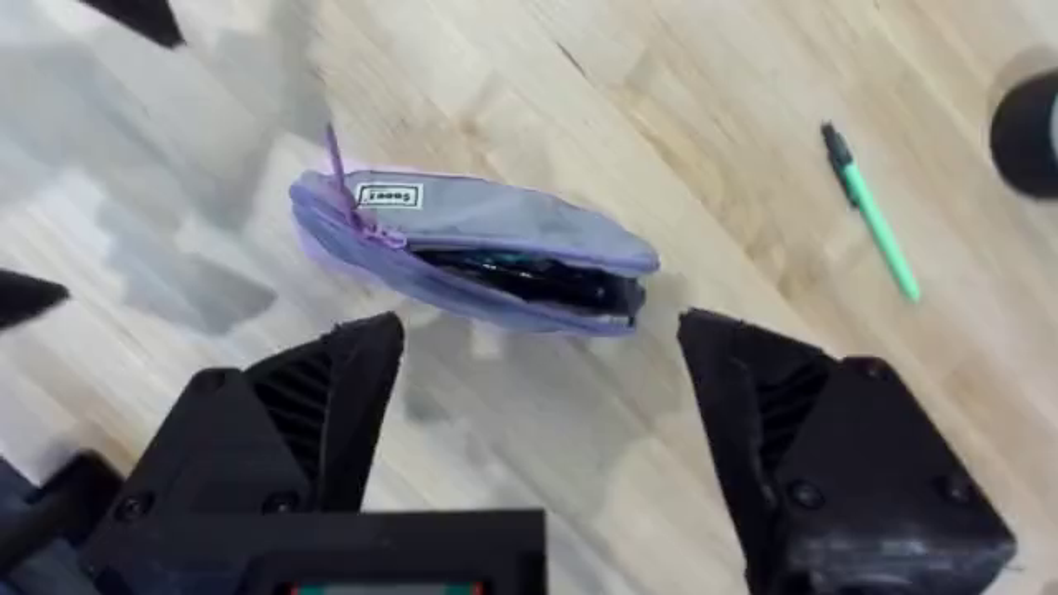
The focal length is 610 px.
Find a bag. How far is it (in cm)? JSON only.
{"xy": [508, 257], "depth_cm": 33.1}
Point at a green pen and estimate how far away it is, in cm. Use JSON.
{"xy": [847, 171], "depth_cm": 43.4}
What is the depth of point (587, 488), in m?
0.43
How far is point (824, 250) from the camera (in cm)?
44.3
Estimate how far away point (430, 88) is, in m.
0.41
